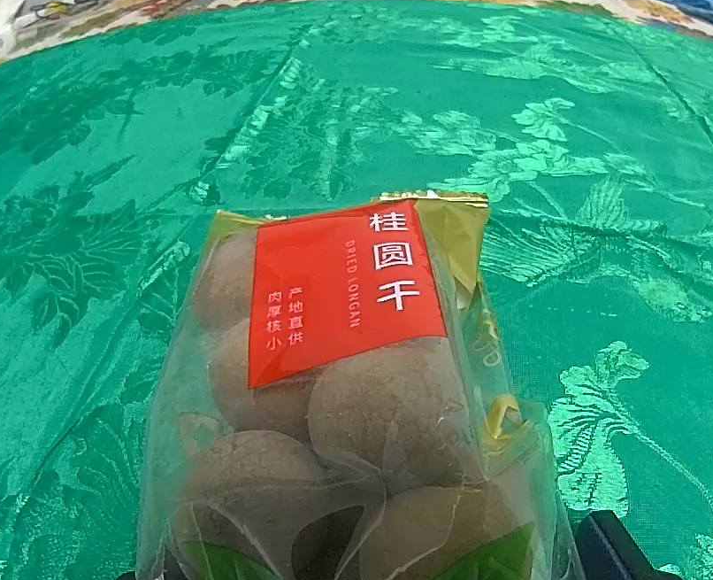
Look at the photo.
- the red label at pixel column 340, row 297 depth (cm): 10
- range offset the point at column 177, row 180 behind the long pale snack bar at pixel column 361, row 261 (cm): long pale snack bar not found
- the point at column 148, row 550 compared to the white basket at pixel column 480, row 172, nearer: no white basket in view
